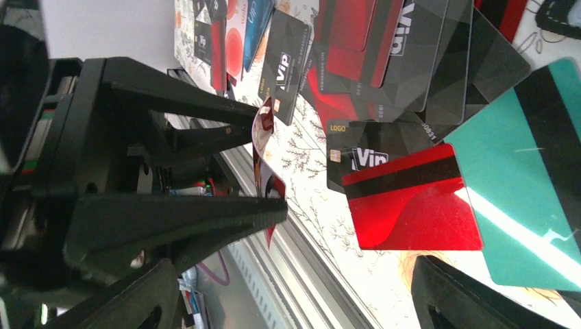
Moving your eyes upward from the bottom of the picture, which do you hit first: the blue card @ (255, 14) or the red card @ (410, 214)? Answer: the red card
If someone viewed this photo upside down, would the red card @ (410, 214) look higher than the blue card @ (255, 14) to them? Answer: yes
After swapping the red card @ (410, 214) with the blue card @ (255, 14), is the red card @ (410, 214) on the right or left side of the blue card @ (255, 14), as seen by the camera? Answer: left
In a nearest-first ordering of the blue card @ (255, 14) and the red card @ (410, 214) by distance from the camera, would placing the red card @ (410, 214) second be wrong or correct? Answer: wrong
